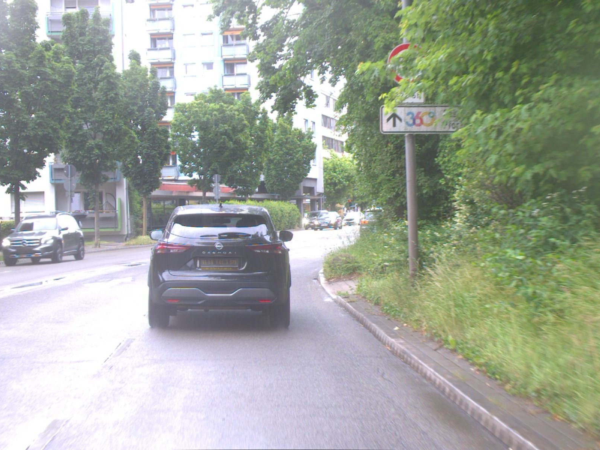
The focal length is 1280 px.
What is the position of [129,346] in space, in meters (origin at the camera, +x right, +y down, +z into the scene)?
(-2.01, 1.42, 15.08)

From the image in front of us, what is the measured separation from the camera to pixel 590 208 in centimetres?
1368

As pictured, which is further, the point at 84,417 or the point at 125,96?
the point at 125,96

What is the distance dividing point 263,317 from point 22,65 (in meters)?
34.5

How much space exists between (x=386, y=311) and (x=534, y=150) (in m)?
5.66

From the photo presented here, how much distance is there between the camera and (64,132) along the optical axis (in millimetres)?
48974

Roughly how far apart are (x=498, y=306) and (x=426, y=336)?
4.65 feet

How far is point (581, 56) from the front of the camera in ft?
44.9

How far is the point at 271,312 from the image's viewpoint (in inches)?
610

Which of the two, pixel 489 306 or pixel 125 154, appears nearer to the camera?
pixel 489 306

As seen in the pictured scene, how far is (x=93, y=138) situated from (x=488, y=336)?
163ft

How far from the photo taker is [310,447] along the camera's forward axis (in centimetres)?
852

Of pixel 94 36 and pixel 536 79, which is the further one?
pixel 94 36

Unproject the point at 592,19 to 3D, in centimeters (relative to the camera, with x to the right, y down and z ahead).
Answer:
(314, -219, 1384)

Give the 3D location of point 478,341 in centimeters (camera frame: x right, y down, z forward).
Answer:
(173, 112, 1249)

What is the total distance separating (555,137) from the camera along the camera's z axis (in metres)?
13.5

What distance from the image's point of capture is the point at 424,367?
12483 mm

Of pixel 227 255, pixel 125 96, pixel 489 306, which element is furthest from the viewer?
pixel 125 96

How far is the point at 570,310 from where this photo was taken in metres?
10.4

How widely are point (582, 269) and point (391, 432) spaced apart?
309 centimetres

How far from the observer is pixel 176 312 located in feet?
50.6

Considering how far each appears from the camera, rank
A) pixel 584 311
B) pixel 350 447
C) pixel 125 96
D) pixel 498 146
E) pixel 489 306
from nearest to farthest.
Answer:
pixel 350 447 < pixel 584 311 < pixel 489 306 < pixel 498 146 < pixel 125 96

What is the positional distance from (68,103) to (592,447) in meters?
43.7
